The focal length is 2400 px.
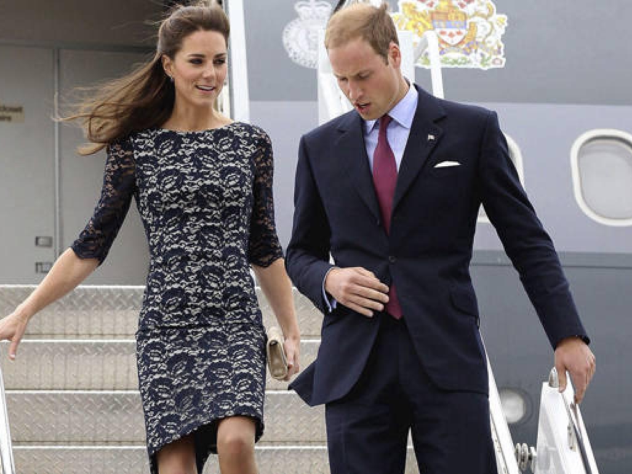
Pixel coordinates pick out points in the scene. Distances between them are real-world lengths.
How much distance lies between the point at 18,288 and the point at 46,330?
0.20m

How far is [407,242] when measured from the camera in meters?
4.79

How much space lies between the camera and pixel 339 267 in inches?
194

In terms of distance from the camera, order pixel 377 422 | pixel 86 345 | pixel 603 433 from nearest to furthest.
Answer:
pixel 377 422 < pixel 86 345 < pixel 603 433

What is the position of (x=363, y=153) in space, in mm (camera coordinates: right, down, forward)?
(97, -170, 4908)

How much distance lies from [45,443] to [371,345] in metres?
3.82

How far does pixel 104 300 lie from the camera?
369 inches

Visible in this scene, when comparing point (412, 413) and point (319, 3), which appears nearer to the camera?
point (412, 413)

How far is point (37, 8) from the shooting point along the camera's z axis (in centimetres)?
1835

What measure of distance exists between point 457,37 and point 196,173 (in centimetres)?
704

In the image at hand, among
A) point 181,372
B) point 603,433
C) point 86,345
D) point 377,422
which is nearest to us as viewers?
point 377,422

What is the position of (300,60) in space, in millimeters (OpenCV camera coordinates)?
(-84, -933, 12672)

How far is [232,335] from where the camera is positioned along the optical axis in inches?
219

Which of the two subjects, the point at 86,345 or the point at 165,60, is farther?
the point at 86,345

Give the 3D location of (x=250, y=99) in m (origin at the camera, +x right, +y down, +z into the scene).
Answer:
(-0.34, -0.71, 12.43)

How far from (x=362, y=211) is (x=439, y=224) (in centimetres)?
16

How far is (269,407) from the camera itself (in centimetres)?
853

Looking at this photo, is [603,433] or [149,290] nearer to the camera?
[149,290]

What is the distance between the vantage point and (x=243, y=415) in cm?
535

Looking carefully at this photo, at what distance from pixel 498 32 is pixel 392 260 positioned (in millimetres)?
8044

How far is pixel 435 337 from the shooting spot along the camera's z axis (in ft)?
15.4

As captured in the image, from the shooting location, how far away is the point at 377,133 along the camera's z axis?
4.99 meters

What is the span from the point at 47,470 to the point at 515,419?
369 centimetres
